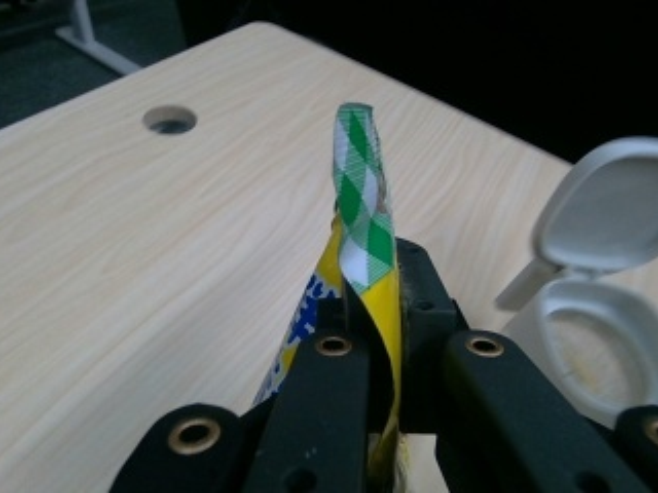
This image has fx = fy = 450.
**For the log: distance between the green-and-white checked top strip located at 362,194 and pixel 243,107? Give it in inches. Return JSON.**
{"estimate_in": 16.3}

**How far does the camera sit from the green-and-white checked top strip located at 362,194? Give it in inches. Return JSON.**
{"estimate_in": 3.6}

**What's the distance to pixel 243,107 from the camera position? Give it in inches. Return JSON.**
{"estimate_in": 18.5}

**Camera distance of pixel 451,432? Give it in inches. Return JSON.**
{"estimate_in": 2.9}

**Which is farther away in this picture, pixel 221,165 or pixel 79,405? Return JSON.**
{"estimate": "pixel 221,165"}

